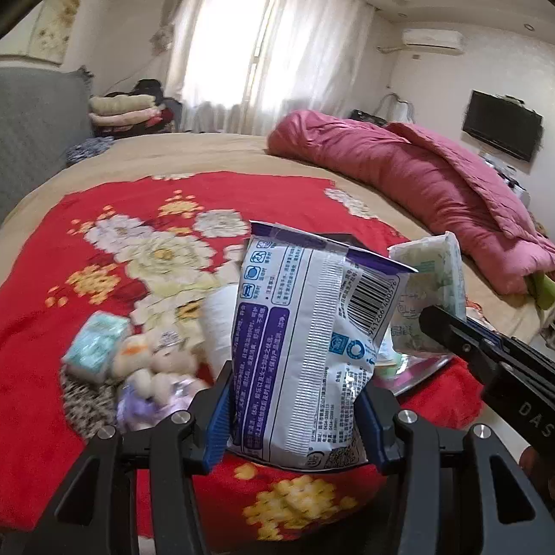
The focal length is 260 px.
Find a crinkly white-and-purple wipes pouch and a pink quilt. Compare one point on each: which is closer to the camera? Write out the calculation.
Crinkly white-and-purple wipes pouch: pixel (315, 303), depth ≈ 9.7 cm
Pink quilt: pixel (422, 170), depth ≈ 73.5 cm
Compare the depths: 9.7 < 73.5
Answer: crinkly white-and-purple wipes pouch
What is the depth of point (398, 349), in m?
0.17
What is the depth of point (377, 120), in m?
2.72
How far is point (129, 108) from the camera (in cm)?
114.6
